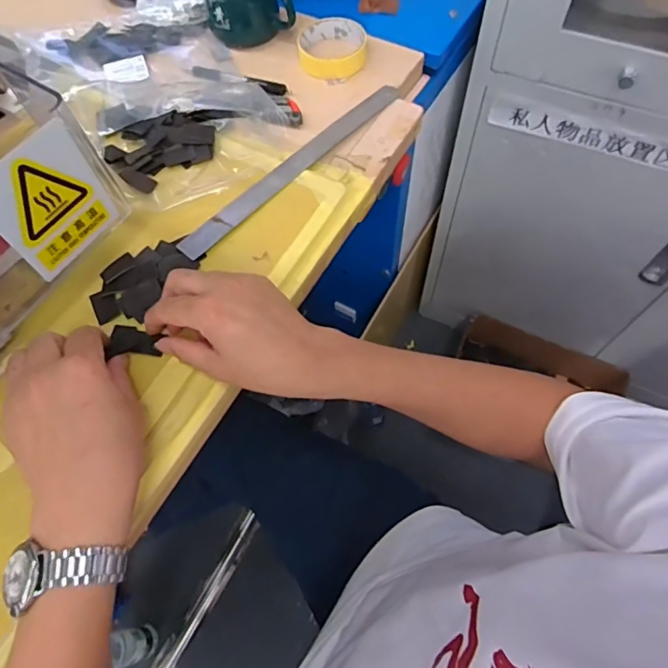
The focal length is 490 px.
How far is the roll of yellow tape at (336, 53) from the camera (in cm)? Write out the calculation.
Edges: (296, 45), (367, 45)
Real size ≈ 8.7 cm
Size in pixels = 367 - 296 = 71 px
Distance from the camera = focal length × real size / size in pixels = 490 × 8.7 / 71 = 60.0 cm
